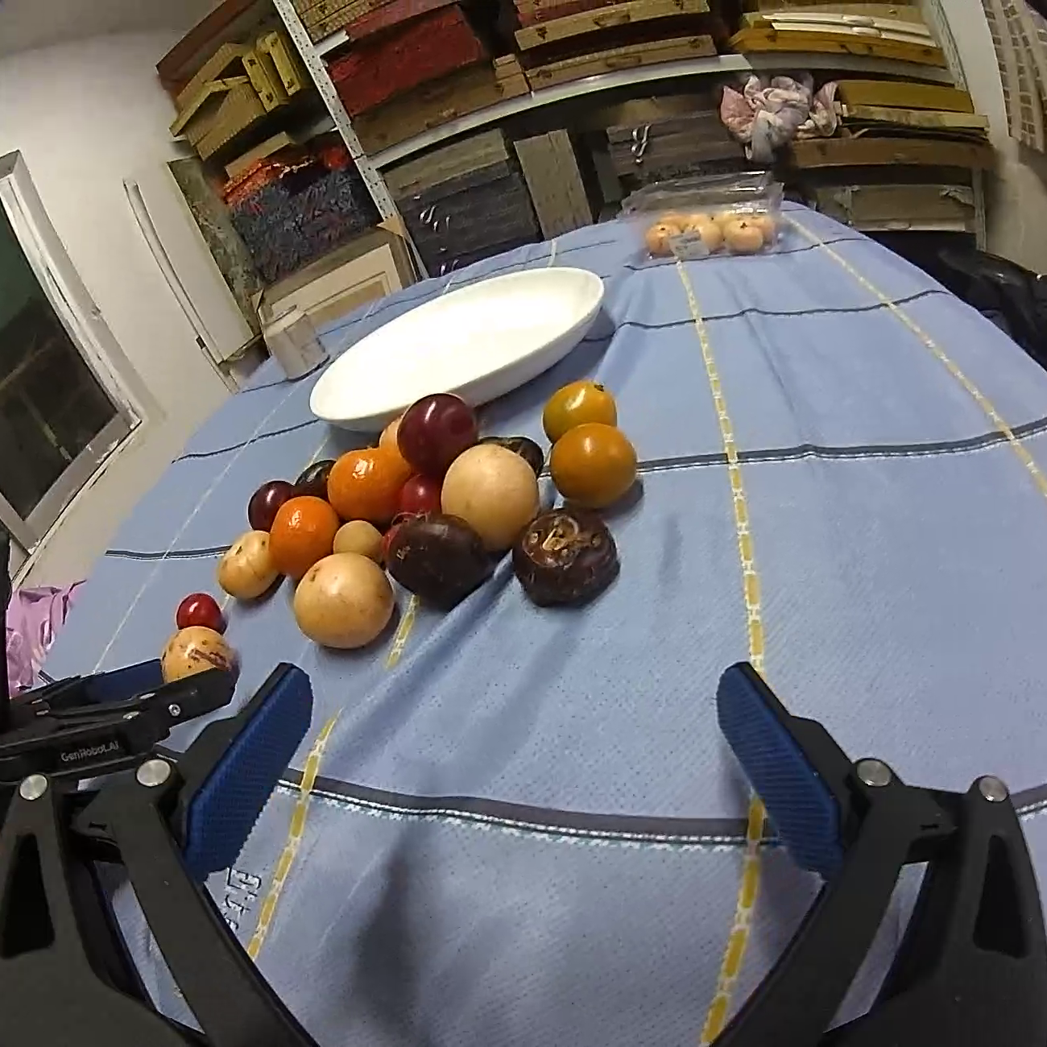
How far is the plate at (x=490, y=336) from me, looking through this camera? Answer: I'd say 42.2 cm.
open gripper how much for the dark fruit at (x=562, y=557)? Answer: About 4.0 cm.
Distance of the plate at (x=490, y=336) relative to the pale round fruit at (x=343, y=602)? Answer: Best guess: 30.6 cm.
